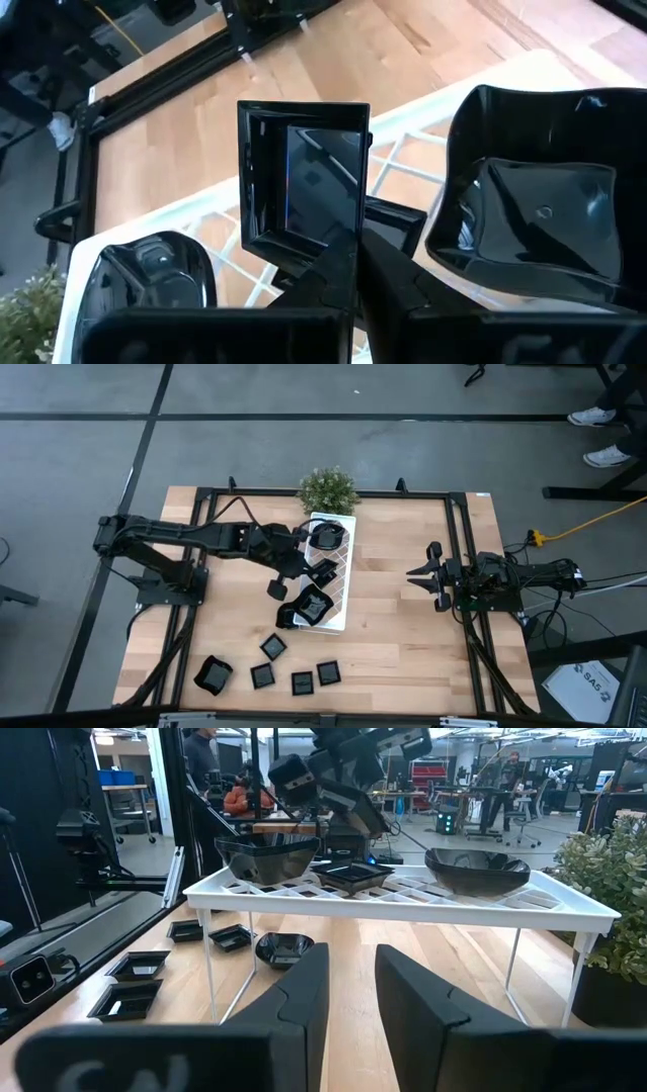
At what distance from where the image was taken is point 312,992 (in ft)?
0.23

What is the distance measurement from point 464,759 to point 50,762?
12.591 ft

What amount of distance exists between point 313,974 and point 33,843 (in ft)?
6.16

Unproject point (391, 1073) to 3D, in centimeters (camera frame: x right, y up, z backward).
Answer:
(6.1, -14.6, -29.4)

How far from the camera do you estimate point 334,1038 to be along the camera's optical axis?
0.33 metres

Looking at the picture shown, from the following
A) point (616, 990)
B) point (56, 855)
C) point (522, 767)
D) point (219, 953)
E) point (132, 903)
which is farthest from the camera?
point (522, 767)

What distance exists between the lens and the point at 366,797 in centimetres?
34.3

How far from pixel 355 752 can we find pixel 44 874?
1.72m

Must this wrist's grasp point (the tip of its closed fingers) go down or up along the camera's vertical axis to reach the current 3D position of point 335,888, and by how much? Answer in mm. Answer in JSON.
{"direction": "up", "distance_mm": 41}

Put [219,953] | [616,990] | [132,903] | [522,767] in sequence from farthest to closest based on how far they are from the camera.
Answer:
[522,767]
[132,903]
[219,953]
[616,990]

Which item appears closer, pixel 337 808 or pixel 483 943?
pixel 337 808

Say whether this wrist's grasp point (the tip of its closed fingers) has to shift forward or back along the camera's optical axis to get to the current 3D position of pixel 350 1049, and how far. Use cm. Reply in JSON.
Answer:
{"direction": "forward", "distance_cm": 21.0}

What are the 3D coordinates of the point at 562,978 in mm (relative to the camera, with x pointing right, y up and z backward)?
(319, -91, -435)

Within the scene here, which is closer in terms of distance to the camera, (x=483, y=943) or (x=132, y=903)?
(x=483, y=943)

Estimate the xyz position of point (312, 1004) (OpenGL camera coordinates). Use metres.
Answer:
(-0.002, -0.019, -0.067)

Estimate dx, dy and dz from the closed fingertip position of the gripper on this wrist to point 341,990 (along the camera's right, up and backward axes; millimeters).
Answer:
(11, -80, -302)

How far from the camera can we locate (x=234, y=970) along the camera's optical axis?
0.45 meters

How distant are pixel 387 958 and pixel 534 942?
21.58 inches

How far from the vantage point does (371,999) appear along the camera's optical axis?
394 mm

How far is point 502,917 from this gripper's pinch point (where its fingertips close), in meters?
0.20

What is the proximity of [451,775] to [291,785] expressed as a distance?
4.06 metres

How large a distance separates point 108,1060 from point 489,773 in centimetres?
455.3

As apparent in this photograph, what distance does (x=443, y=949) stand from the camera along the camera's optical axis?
1.684 ft

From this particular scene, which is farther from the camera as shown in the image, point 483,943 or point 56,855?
point 56,855

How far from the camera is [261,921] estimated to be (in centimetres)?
61.2

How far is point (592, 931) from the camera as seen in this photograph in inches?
10.04

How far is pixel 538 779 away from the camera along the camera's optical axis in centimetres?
378.0
